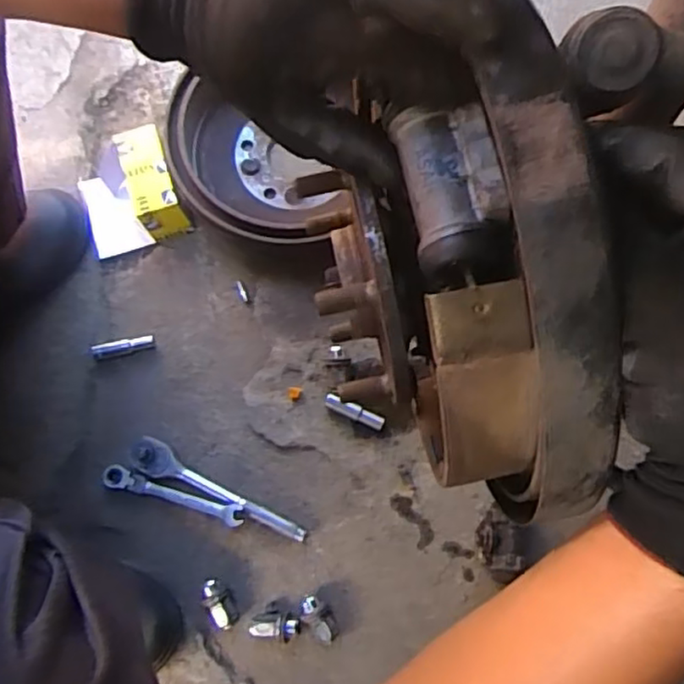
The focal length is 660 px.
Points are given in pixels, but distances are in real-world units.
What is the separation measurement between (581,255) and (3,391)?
66.6cm

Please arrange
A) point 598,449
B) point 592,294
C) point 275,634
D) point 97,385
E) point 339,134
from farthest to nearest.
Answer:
1. point 97,385
2. point 275,634
3. point 339,134
4. point 598,449
5. point 592,294

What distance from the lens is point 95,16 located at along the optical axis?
12.61 inches

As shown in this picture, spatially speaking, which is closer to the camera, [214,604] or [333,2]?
[333,2]

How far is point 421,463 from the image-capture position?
2.251 feet

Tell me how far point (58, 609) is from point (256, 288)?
0.470 m

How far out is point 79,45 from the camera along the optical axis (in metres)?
0.807

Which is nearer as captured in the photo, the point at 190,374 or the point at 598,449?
the point at 598,449

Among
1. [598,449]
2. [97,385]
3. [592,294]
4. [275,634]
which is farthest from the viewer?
[97,385]

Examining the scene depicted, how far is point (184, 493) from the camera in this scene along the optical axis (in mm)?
665

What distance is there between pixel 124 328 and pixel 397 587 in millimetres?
398

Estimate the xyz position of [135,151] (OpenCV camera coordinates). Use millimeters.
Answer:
(-221, -203, 706)

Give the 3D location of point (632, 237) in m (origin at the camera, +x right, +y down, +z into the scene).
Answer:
(0.103, -0.037, 0.233)

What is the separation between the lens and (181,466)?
670 millimetres

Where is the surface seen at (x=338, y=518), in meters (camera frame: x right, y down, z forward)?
(-0.004, 0.179, 0.672)

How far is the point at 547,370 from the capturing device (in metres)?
0.227

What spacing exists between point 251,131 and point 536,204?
2.033 ft

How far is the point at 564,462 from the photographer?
25.0 centimetres

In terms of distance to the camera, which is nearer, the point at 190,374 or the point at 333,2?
the point at 333,2

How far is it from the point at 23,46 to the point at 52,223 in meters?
0.266

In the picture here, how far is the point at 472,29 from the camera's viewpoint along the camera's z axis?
0.218m

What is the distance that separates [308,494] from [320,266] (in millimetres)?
248

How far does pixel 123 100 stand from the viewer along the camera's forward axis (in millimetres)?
807
